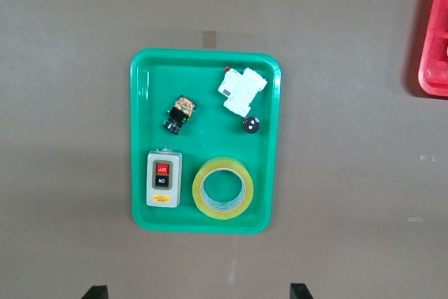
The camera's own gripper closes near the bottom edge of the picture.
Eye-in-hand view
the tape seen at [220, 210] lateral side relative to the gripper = right
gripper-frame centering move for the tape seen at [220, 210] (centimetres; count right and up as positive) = 1.0, -4.0
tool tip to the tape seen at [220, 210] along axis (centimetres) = 40.1
